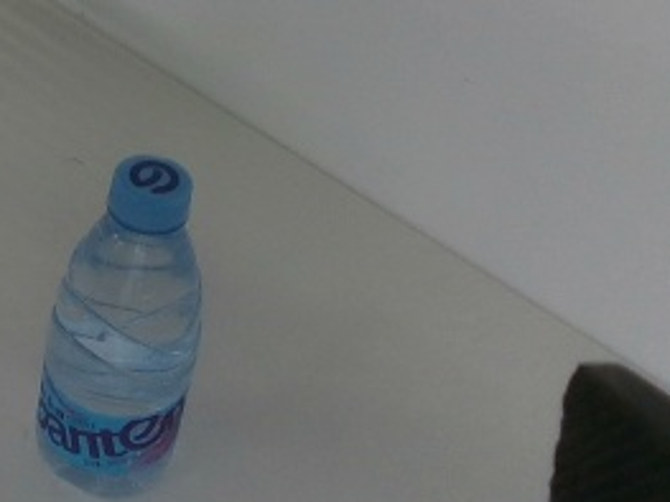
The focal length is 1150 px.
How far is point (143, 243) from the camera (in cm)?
43.5
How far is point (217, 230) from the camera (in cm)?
68.7
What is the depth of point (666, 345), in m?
0.615
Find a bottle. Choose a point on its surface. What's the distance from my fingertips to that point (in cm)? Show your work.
Where the fingertips would meet: at (239, 439), depth ≈ 11.9 cm
Bottle: at (121, 347), depth ≈ 45.0 cm
Forward = object depth - fingertip depth = 45.0 - 11.9 = 33.1 cm
Right of the fingertips ≈ -2.8 cm
Down from the fingertips ≈ 5.3 cm
Total distance = √(forward² + right² + down²) = √(33.1² + (-2.8)² + 5.3²) = 33.6 cm
